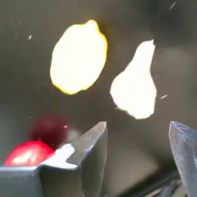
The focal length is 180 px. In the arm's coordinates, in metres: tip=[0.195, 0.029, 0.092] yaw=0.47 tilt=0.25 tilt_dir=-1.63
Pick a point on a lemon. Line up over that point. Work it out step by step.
Lemon: at (78, 58)
Where the gripper would land: (146, 65)
Offset right in the picture ≈ -0.058 m
Offset up in the picture ≈ 0.022 m
Picture right, in the arm's axes = (cos(yaw), sin(yaw)) = (cos(0.47), sin(0.47)) = (0.892, 0.453)
Picture up, in the arm's axes = (-sin(yaw), cos(yaw)) = (-0.453, 0.892)
Move = offset right · picture right + offset up · picture up = -0.058 · (0.892, 0.453) + 0.022 · (-0.453, 0.892) = (-0.062, -0.007) m
Target = tip + move = (0.195, 0.029) + (-0.062, -0.007) = (0.133, 0.022) m
Distance to move = √((-0.062)² + (-0.007)²) = 0.062 m
Lined up already (within 0.02 m)? 0.062 ≥ 0.02, so no
